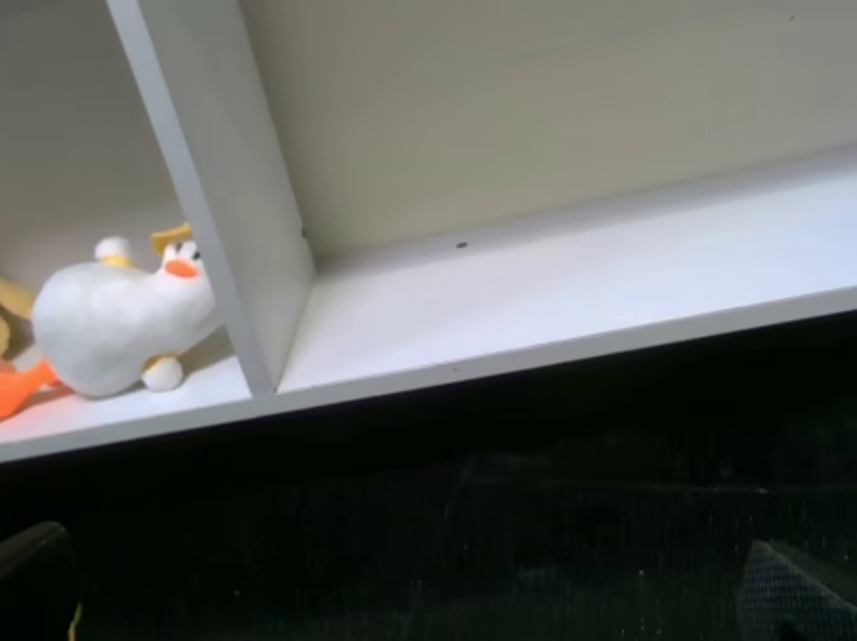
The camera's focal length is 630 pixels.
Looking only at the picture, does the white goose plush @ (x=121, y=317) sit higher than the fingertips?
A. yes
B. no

A.

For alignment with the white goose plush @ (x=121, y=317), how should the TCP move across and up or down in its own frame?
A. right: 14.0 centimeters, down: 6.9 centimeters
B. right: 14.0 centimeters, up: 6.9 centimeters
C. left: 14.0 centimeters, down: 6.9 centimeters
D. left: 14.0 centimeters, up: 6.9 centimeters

C.

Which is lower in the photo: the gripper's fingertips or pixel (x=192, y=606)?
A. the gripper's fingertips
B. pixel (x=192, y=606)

B.

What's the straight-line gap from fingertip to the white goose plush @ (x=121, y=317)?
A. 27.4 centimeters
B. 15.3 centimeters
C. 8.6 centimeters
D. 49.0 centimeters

A.

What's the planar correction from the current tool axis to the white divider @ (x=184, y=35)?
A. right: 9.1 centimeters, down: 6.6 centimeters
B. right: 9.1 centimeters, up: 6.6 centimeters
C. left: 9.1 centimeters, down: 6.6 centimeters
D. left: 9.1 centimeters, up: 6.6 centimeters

D.

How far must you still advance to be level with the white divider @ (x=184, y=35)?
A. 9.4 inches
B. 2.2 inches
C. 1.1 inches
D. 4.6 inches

A.

